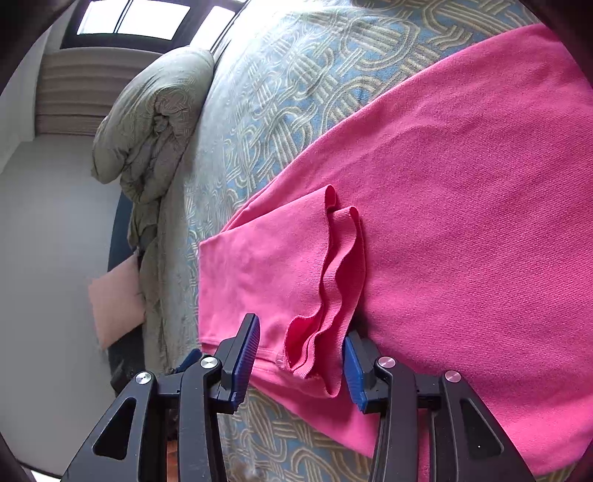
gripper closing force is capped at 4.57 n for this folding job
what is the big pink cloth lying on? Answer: the pink cloth is lying on a blue and beige patterned cover.
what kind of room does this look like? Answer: a bedroom
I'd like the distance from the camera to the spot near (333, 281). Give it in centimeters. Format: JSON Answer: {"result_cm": 11.0}
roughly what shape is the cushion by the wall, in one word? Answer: square
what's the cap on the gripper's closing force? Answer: the closing force is capped at 4.57 n.
